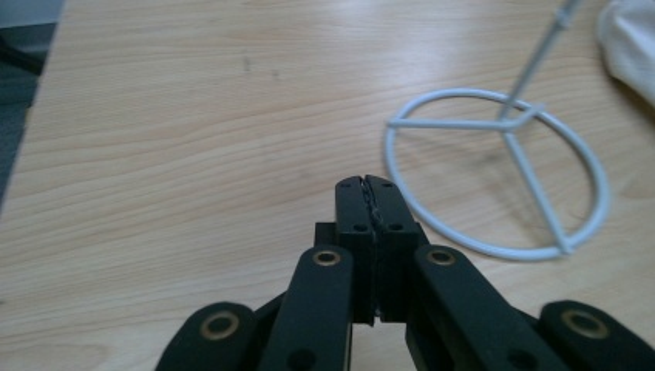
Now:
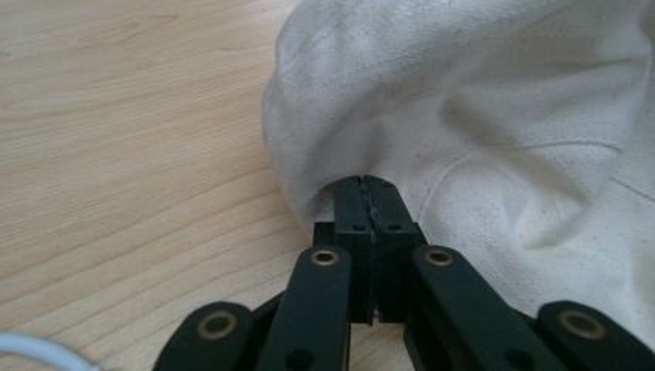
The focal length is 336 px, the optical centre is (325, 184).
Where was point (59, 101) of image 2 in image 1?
[436, 14]
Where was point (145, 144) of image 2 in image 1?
[497, 38]
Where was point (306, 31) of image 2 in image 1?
out of view
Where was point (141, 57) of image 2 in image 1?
[466, 0]
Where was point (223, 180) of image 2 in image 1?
[547, 58]
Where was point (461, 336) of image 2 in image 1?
on the gripper
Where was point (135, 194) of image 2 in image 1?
[505, 56]
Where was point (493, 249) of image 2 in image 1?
out of view
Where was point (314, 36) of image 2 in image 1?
out of view
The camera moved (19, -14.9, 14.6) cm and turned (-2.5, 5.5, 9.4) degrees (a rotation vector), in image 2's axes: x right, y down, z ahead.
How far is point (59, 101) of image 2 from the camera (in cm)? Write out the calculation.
Same point in image 1: (436, 14)
Lens distortion: small
With the camera's turn undone = (436, 14) rotated by (2.5, -5.5, -9.4) degrees = (373, -14)
Shift in x = 373 - 59 = 314 px
Pixels from centre = 373 - 325 = 48 px
Depth = (focal length · move right - pixels from centre · move ahead) / shift = (336 · 19 - 48 · 14.6) / 314 = (6384 - 700.8) / 314 = 5683.2 / 314 = 18.1 cm
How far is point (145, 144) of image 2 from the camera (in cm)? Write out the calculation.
Same point in image 1: (497, 38)
Lens distortion: small
With the camera's turn undone = (497, 38) rotated by (2.5, -5.5, -9.4) degrees = (435, 3)
Shift in x = 435 - 145 = 290 px
Pixels from centre = 435 - 325 = 110 px
Depth = (focal length · move right - pixels from centre · move ahead) / shift = (336 · 19 - 110 · 14.6) / 290 = (6384 - 1606) / 290 = 4778 / 290 = 16.5 cm
